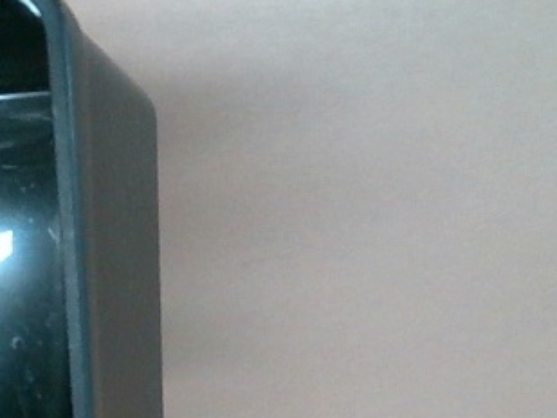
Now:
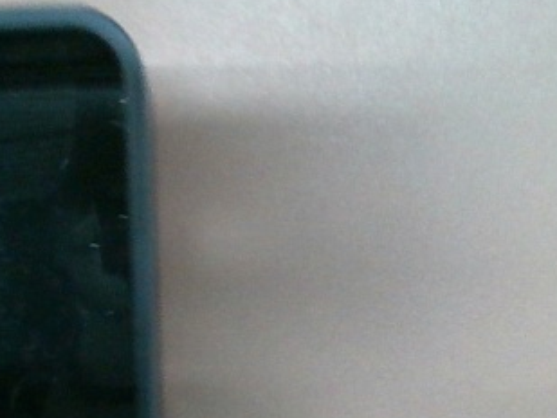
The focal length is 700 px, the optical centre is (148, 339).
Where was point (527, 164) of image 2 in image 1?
out of view
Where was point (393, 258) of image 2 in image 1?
[518, 208]
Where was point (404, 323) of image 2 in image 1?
[528, 256]
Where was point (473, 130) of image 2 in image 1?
out of view
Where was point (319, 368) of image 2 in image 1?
[464, 298]
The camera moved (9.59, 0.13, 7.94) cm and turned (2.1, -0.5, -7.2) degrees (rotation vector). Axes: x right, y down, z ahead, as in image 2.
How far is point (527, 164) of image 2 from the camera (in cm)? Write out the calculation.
In image 1: out of view, so can't triangulate
Depth ~ 23.1 cm
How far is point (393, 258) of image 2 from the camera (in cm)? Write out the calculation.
In image 1: (518, 208)
Lens distortion: small
Corrected for the turn = (518, 208) rotated by (-2.1, 0.5, 7.2) degrees = (536, 281)
Disparity in x = 536 - 393 = 143 px
Pixels from centre = 536 - 148 = 388 px
Depth = (focal length * move right - pixels from centre * move ahead) / disparity = (700 * 9.59 - 388 * 7.94) / 143 = (6713 - 3080.72) / 143 = 3632.28 / 143 = 25.4 cm
